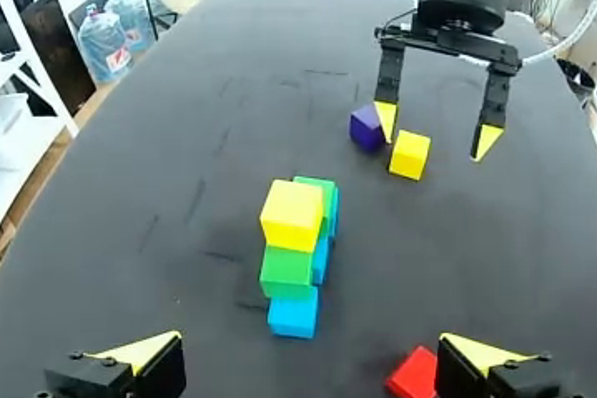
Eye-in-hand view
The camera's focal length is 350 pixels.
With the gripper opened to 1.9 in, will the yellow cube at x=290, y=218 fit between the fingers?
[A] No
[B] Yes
B
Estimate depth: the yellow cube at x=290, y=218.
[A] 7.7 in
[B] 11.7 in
A
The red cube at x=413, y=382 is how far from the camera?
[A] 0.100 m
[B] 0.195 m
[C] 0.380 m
B
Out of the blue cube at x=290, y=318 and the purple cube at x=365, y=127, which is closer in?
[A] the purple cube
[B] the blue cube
B
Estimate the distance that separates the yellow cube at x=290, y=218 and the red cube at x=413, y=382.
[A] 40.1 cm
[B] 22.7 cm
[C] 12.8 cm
C
